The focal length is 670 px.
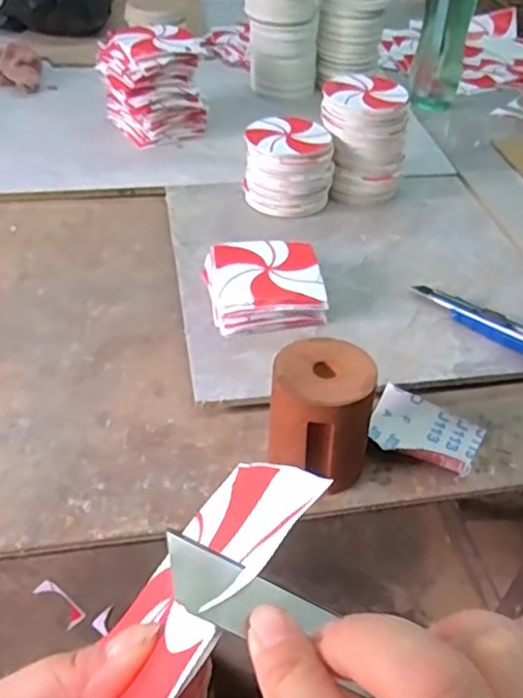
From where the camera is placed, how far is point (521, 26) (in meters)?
1.348

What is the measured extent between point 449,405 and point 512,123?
649 mm

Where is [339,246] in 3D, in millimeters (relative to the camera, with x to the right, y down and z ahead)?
(90, -117, 781)

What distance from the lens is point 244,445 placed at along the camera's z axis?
570 millimetres

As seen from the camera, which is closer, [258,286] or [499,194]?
[258,286]

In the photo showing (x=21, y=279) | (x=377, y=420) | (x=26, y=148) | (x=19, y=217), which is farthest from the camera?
(x=26, y=148)

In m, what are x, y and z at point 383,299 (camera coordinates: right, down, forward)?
(0.128, -0.051, 0.703)

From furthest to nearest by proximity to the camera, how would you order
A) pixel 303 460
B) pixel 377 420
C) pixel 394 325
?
pixel 394 325, pixel 377 420, pixel 303 460

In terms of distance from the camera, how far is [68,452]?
22.19 inches

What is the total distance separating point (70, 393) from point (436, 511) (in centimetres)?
84.9

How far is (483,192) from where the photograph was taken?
89.4 centimetres

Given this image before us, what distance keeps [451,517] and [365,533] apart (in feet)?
0.553

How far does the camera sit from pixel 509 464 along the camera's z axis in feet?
1.829

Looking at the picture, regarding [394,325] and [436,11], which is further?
[436,11]

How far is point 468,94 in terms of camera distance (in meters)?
1.127

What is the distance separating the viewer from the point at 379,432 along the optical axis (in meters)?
0.585

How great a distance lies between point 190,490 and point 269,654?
38.0 centimetres

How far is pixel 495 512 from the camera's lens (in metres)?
1.239

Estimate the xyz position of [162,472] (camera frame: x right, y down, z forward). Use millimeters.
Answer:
(-81, 101, 549)

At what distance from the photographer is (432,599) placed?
46.63 inches

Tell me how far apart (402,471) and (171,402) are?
21.4cm

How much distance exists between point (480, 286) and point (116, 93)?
556 mm

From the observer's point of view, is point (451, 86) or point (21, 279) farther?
point (451, 86)
